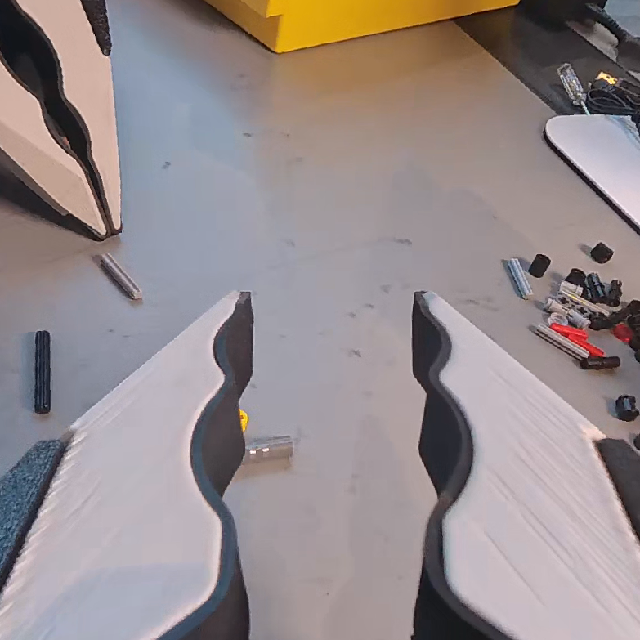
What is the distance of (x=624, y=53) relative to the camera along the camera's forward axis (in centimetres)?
53.3

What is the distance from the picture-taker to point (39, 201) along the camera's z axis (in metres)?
0.269

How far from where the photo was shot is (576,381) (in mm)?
260

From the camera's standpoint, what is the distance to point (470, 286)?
0.287 metres

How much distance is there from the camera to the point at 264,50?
40.4 centimetres

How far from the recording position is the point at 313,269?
0.274 m

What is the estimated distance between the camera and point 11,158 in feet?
0.772

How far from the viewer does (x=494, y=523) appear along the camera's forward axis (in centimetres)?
7.8
